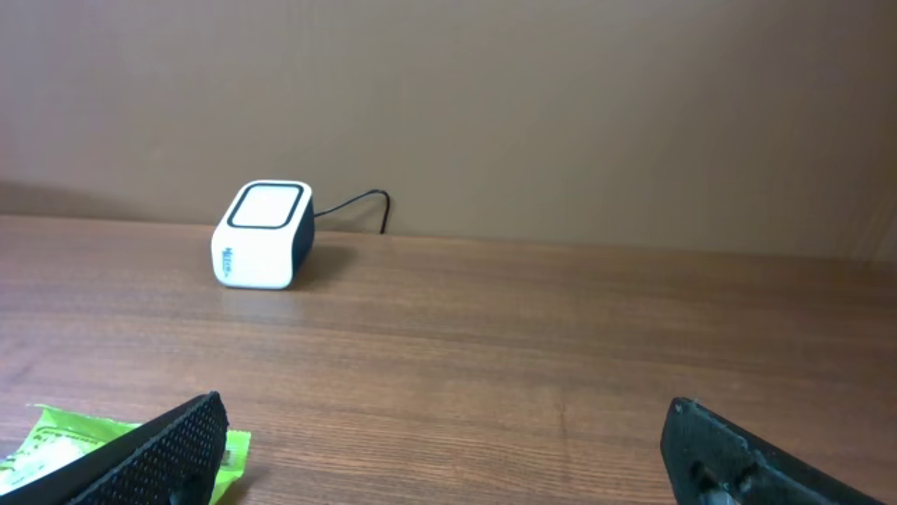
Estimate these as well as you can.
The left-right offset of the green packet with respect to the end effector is 0.23 metres left.
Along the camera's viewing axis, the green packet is 0.28 metres out.
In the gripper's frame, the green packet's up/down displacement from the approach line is 0.15 metres down.
